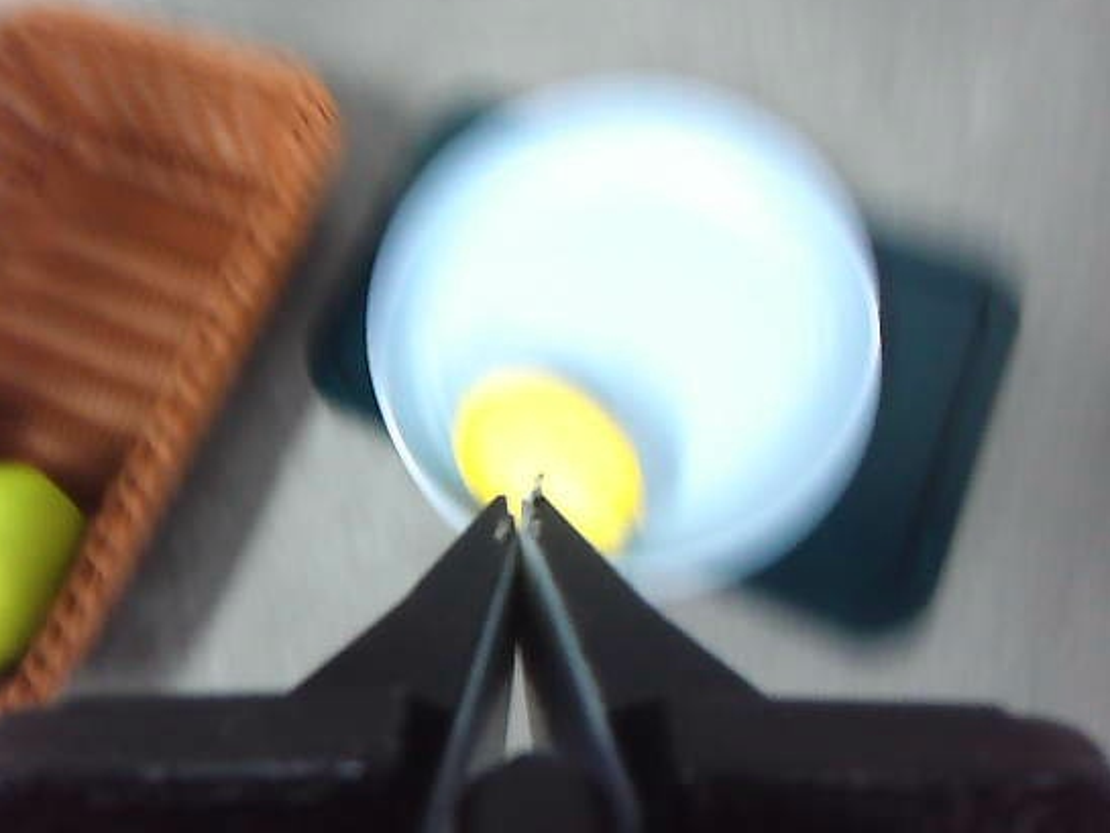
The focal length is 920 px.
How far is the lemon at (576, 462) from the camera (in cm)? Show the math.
Real span ≈ 7.3 cm
Edges: (457, 414), (642, 489)
Span in the image = sqrt((642 - 457)^2 + (489 - 414)^2) = 200 px
Depth = focal length * real span / span in the image = 920 * 7.3 / 200 = 33.6 cm
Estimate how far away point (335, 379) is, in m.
0.406
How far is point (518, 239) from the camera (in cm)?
40.8
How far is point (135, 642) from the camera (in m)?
0.377
